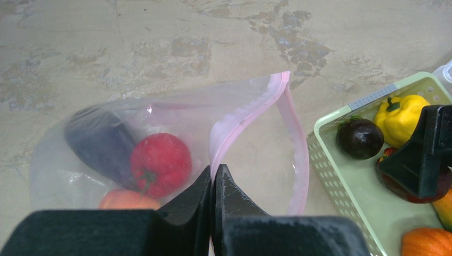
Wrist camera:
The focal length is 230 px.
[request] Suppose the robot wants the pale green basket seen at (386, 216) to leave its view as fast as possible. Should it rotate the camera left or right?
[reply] Left
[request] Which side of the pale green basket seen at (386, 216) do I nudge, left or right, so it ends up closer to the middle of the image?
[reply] Right
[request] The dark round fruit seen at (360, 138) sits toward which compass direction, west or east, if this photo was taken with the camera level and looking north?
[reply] East
